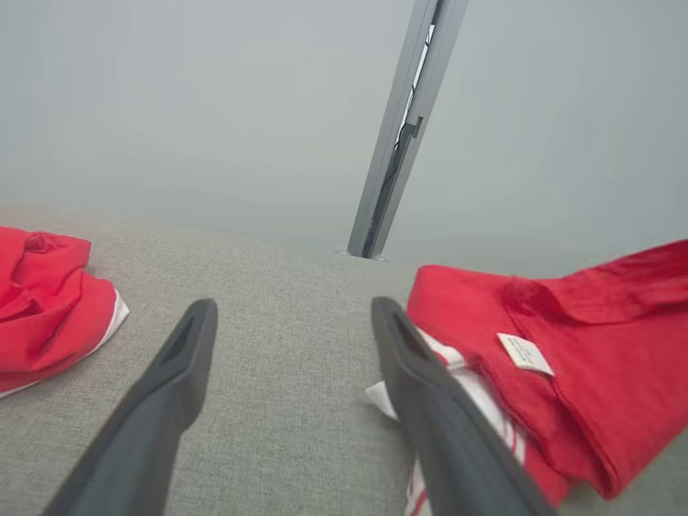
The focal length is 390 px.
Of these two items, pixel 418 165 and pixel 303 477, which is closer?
pixel 303 477

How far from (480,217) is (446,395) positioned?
70.2 cm

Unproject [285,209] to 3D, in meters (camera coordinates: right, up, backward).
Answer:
(-0.107, 0.089, -0.707)

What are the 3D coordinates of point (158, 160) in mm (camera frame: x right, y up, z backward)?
(-324, 173, -654)

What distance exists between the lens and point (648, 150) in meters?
0.677

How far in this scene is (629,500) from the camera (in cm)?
22.8

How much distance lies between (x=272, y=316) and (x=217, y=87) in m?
0.465

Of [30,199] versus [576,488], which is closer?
[576,488]

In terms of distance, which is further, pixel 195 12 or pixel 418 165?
pixel 418 165

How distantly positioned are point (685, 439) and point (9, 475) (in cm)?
42.4

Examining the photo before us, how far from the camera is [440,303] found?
27.9cm

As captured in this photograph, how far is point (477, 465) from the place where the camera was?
0.061 m

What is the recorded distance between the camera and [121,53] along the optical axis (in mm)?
575

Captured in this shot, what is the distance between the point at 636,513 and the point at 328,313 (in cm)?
22.8

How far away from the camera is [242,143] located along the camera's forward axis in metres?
0.648

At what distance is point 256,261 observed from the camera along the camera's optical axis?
0.378 meters

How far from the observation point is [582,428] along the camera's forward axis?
0.203m
